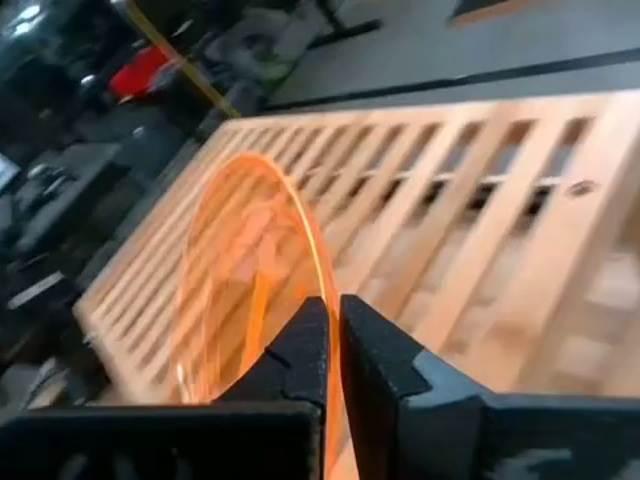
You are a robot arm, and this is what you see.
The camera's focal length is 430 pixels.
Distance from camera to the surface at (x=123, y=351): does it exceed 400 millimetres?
No.

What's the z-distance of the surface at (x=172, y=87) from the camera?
About 2196 millimetres.

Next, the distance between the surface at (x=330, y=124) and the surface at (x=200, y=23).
About 2215 millimetres.

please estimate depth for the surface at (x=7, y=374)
About 833 millimetres.

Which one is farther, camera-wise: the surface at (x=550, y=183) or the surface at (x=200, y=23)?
The surface at (x=200, y=23).

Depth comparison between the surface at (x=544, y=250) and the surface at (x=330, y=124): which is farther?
The surface at (x=330, y=124).

